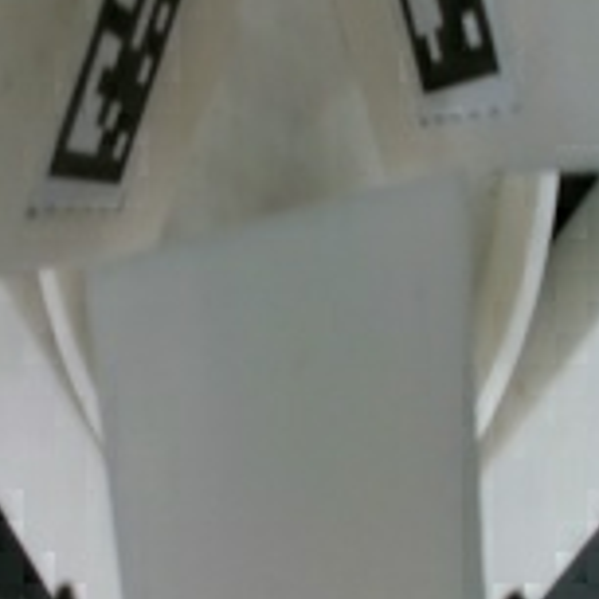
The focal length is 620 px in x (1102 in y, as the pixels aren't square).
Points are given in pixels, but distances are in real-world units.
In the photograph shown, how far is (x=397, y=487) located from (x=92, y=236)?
0.060 metres

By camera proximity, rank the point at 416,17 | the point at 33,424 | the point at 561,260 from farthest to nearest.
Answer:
the point at 561,260 → the point at 33,424 → the point at 416,17

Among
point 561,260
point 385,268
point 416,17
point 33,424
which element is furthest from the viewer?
point 561,260

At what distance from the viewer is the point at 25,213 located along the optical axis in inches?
3.10

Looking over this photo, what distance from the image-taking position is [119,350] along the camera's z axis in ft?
0.196

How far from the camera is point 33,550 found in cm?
12.4

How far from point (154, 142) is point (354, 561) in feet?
0.209

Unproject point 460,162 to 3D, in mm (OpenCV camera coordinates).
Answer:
(25, -12, 100)

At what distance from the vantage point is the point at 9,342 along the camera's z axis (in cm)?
11.8

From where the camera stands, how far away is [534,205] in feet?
0.415

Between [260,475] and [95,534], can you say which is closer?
[260,475]

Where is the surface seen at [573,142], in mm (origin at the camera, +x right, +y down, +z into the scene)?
(31, -10, 74)

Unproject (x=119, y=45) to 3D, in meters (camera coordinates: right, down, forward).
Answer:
(-0.025, -0.020, 0.085)

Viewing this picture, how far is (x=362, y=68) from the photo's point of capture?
0.127 meters

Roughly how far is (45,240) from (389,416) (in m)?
0.053

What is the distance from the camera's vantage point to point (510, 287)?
0.426 feet

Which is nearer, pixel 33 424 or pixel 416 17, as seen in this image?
pixel 416 17

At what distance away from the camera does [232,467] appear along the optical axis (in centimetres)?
6.2

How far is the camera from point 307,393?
0.200ft

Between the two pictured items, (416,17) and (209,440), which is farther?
(416,17)

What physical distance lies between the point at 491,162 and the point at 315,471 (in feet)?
0.145

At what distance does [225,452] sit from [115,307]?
14 mm

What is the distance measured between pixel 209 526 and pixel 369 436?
1.7 cm
